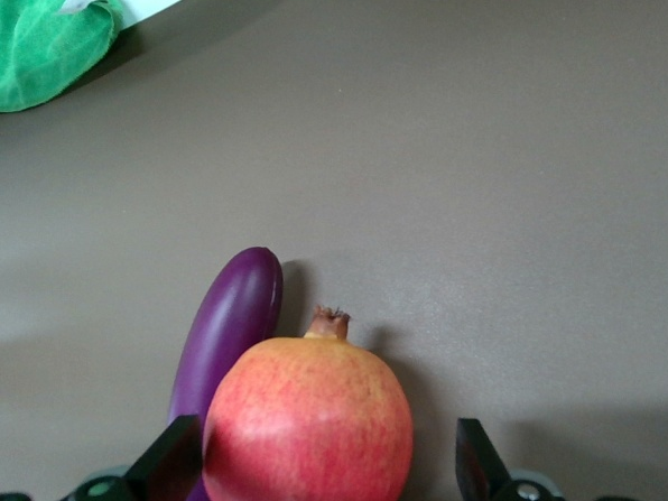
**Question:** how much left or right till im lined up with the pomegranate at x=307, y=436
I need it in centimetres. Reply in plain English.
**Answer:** It's 0.6 centimetres to the left.

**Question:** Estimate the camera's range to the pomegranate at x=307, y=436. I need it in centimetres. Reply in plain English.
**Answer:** The camera is 13.6 centimetres from the pomegranate at x=307, y=436.

